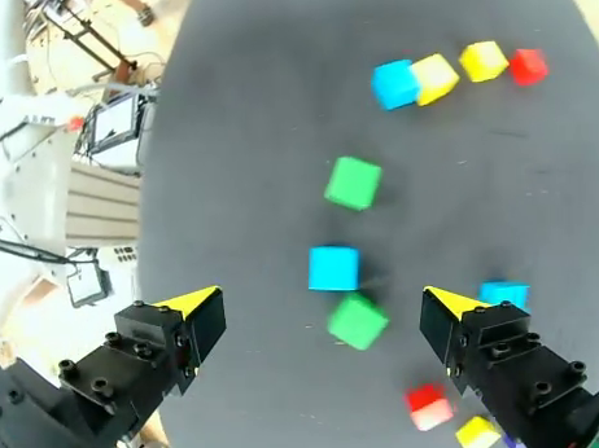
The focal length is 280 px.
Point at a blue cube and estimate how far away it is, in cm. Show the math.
Location: (333, 267)
Edges: (309, 269), (359, 269)
Apparent size = 359 - 309 = 50 px
True size ~ 3.4 cm
Depth = focal length * true size / apparent size = 280 * 3.4 / 50 = 19.0 cm
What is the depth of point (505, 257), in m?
0.209
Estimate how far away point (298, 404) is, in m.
0.196
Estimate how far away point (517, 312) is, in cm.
6.7
